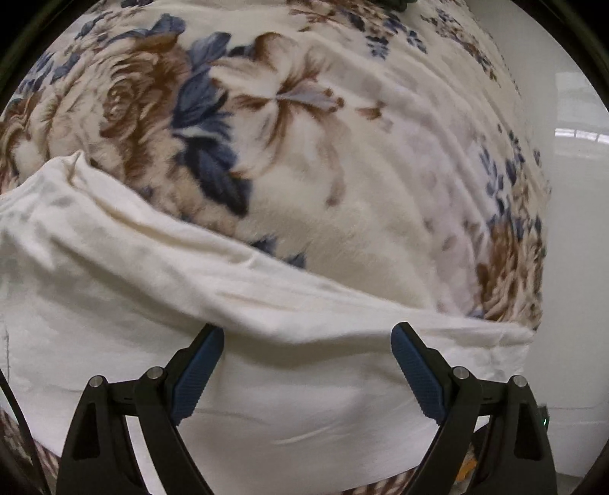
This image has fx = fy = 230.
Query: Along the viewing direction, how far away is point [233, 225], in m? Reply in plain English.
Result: About 0.130 metres.
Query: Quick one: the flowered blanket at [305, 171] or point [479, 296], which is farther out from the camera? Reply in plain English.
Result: My answer is point [479, 296].
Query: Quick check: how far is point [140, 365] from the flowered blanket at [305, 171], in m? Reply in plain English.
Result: Around 0.159 metres, point to point.
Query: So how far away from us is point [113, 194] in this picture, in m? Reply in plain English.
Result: Somewhere near 0.101 metres.
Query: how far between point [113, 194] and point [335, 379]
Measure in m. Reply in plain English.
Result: Estimated: 0.186 metres.
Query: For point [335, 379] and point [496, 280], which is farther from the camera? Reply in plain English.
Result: Point [496, 280] is further away.
